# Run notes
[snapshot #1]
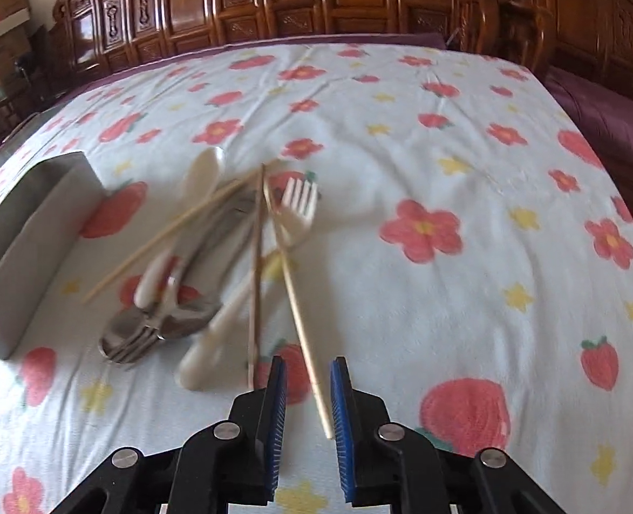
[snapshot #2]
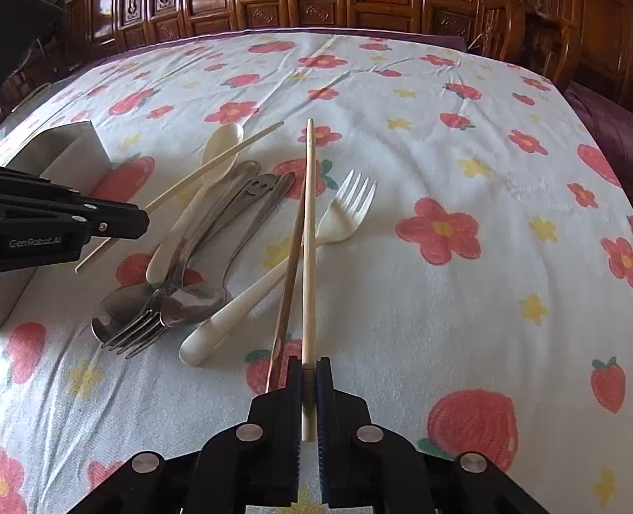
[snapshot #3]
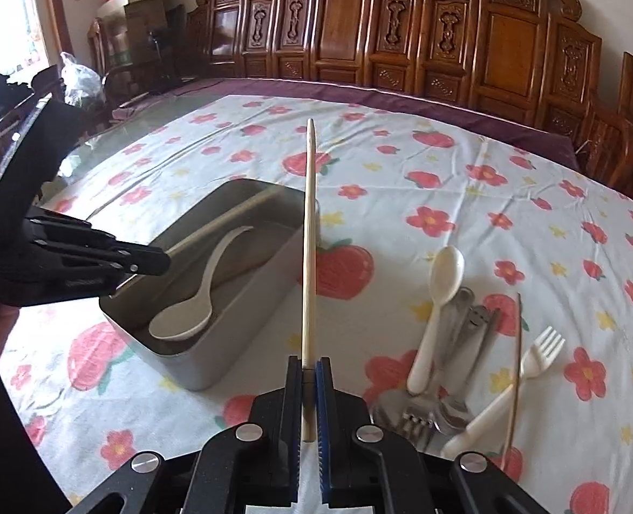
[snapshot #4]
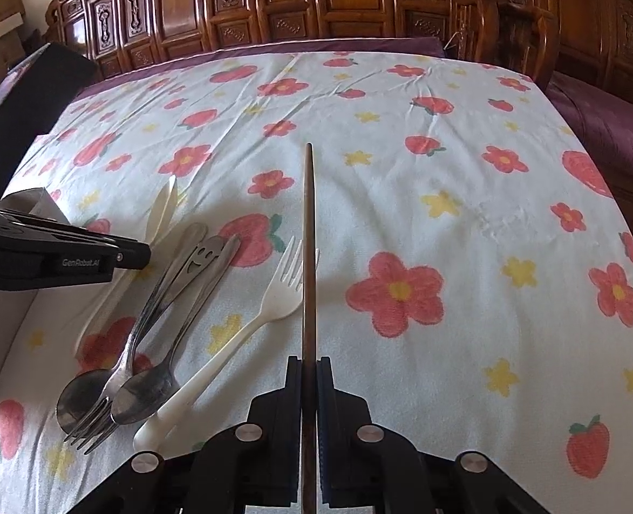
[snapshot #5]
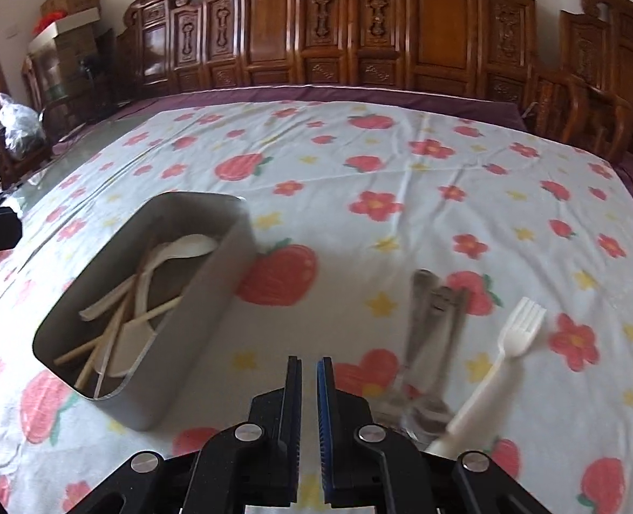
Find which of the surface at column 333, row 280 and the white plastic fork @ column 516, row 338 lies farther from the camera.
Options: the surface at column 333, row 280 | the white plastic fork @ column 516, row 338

the surface at column 333, row 280

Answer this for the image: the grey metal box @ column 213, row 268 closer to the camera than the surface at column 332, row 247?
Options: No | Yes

Yes

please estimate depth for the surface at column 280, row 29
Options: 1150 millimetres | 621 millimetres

1150 millimetres

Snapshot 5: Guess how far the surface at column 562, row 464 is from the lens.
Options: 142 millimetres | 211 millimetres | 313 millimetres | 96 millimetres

142 millimetres

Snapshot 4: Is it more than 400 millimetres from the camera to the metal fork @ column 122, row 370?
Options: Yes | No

No

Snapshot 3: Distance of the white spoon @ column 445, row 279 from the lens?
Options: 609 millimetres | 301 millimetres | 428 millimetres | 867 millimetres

301 millimetres

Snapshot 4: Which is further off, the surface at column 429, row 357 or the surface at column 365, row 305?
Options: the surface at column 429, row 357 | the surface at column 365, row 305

the surface at column 365, row 305

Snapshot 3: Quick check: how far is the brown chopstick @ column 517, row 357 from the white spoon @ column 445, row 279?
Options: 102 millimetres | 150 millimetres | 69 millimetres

102 millimetres

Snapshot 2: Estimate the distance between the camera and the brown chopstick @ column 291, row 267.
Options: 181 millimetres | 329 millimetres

181 millimetres

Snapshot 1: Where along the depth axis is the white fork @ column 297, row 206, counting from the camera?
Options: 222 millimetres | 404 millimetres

222 millimetres

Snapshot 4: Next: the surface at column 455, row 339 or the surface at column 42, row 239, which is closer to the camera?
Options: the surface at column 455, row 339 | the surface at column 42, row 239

the surface at column 42, row 239

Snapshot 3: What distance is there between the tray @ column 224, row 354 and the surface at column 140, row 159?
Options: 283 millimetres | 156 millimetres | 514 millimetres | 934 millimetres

514 millimetres

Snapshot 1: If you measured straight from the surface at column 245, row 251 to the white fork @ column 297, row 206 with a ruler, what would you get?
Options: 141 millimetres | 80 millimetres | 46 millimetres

46 millimetres

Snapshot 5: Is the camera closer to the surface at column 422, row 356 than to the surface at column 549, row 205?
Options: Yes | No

Yes

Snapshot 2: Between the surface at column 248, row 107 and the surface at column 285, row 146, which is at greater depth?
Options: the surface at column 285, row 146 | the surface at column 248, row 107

the surface at column 248, row 107

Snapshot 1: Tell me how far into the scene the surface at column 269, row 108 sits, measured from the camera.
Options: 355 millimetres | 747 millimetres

355 millimetres

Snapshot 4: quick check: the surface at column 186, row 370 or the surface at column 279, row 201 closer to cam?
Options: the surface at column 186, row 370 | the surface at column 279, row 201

the surface at column 186, row 370

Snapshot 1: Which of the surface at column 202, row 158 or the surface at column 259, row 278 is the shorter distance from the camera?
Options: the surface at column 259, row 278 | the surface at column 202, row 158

the surface at column 259, row 278

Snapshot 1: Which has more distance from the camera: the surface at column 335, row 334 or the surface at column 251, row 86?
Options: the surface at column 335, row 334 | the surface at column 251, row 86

the surface at column 251, row 86

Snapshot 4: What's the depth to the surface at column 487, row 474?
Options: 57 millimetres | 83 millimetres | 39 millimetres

57 millimetres

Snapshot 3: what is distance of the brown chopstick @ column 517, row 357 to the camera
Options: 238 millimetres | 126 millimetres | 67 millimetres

238 millimetres

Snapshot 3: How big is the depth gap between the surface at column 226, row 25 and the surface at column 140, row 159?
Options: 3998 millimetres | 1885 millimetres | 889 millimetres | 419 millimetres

889 millimetres

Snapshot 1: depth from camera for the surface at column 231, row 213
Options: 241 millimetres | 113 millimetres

241 millimetres

